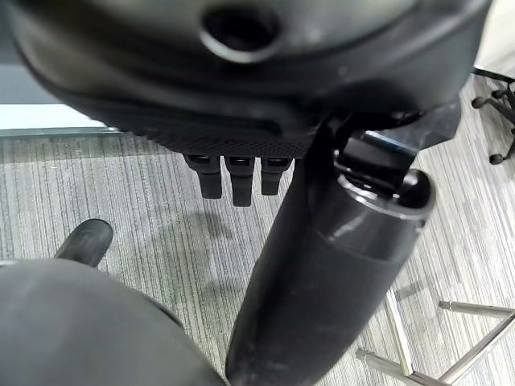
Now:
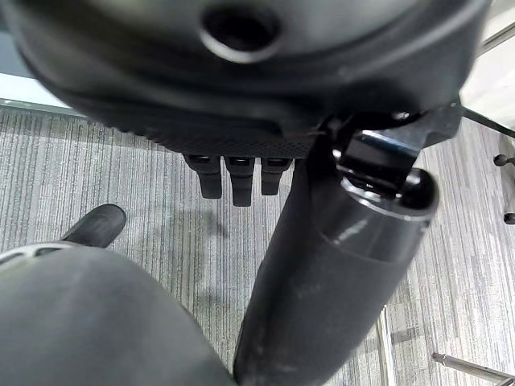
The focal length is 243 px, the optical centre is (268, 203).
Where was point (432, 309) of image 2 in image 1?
[432, 260]
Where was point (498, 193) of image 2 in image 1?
[481, 137]
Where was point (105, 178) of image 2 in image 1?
[82, 193]
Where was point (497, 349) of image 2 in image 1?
[500, 287]
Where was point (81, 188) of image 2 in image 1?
[60, 208]
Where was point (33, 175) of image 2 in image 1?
[7, 205]
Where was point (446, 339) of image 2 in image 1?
[449, 287]
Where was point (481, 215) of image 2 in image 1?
[467, 162]
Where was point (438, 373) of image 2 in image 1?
[447, 319]
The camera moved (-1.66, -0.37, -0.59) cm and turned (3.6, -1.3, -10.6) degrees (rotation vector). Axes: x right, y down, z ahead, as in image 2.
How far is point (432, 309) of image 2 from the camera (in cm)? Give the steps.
Same point in image 1: (432, 260)
Lens distortion: small
Corrected for the turn = (432, 260) rotated by (-3.6, 1.3, 10.6) degrees = (428, 308)
Shift in x = 428 - 432 = -4 px, too small to triangulate
Depth by eye: about 83.9 cm
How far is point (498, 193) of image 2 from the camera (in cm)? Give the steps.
Same point in image 1: (481, 137)
Lens distortion: small
Corrected for the turn = (481, 137) rotated by (-3.6, 1.3, 10.6) degrees = (496, 193)
Shift in x = 496 - 498 = -2 px, too small to triangulate
Depth by eye: about 117.6 cm
